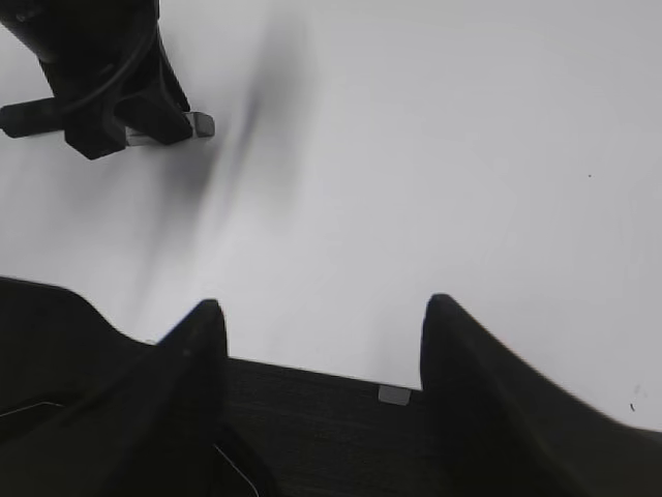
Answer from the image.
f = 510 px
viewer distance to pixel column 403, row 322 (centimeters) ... 31
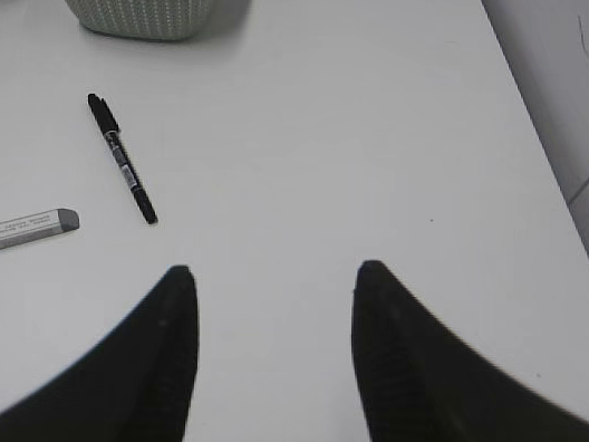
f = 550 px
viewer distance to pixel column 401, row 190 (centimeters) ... 43
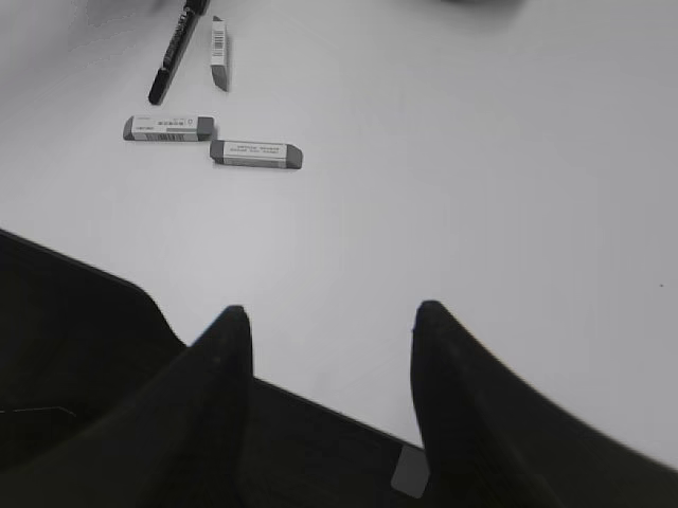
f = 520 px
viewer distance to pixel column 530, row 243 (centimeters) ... 36
